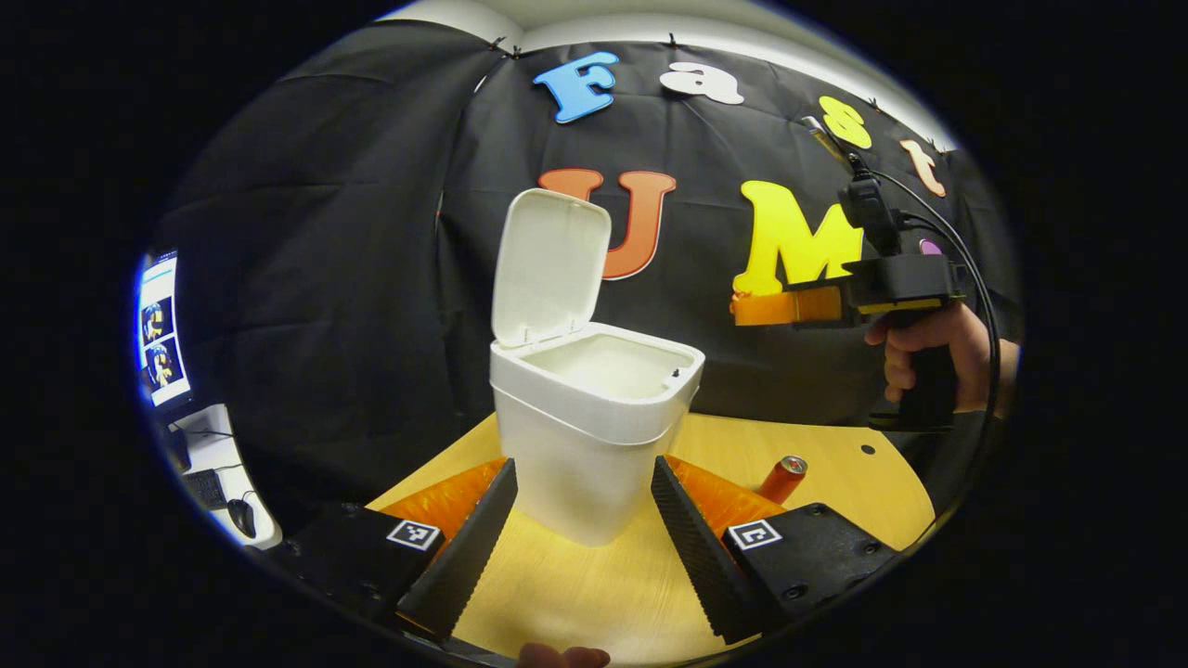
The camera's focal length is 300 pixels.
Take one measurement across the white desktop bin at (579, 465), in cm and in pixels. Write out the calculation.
Actual span ~ 20.2 cm
Opposite edges: (491, 363), (700, 374)
Span in pixels = sqrt((700 - 491)**2 + (374 - 363)**2) = 209 px
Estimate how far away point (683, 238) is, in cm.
56.9
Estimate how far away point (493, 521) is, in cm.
9.8
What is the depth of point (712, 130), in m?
0.478
